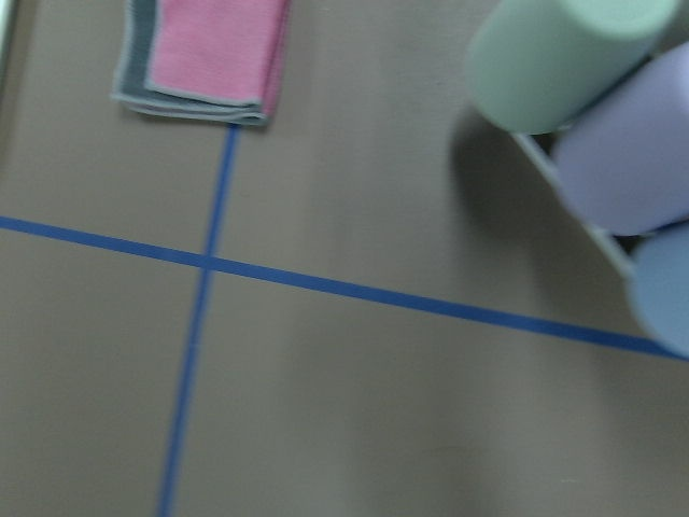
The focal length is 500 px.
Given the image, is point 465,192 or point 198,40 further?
point 198,40

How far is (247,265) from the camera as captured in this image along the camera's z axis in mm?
376

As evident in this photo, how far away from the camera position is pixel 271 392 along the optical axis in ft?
1.19

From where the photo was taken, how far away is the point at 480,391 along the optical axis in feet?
1.12

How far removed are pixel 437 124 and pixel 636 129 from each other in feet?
0.54

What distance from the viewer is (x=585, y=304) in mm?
336

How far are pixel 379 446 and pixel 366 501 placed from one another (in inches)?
1.53

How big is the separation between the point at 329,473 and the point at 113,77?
0.36 m

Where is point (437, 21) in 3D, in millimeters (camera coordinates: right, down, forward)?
(69, -177, 371)

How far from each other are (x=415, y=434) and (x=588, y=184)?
199 millimetres

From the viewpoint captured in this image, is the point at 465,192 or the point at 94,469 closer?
the point at 465,192

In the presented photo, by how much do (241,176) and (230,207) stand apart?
25 mm

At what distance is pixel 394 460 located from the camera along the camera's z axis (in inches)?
13.59

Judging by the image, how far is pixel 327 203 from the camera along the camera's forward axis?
1.213 feet

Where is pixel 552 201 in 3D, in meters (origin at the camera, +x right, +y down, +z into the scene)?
(0.144, -0.038, 0.345)

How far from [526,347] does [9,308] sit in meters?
0.41

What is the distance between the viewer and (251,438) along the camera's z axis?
1.188 feet

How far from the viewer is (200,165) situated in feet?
1.28

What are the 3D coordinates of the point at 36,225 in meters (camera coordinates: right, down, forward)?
(-0.254, -0.026, 0.407)

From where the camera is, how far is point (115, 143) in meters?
0.40

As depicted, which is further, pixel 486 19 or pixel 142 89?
pixel 142 89
